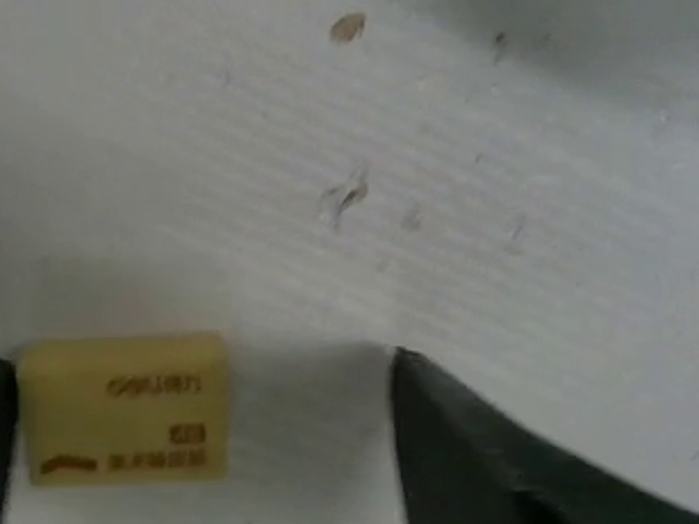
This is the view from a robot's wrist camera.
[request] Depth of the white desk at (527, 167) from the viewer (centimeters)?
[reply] 15.1
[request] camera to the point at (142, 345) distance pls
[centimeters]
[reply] 14.4
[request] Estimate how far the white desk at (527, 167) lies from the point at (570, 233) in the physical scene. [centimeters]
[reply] 1.4
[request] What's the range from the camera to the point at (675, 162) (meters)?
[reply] 0.154
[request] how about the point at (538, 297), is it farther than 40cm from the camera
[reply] no
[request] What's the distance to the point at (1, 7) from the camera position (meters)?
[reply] 0.132
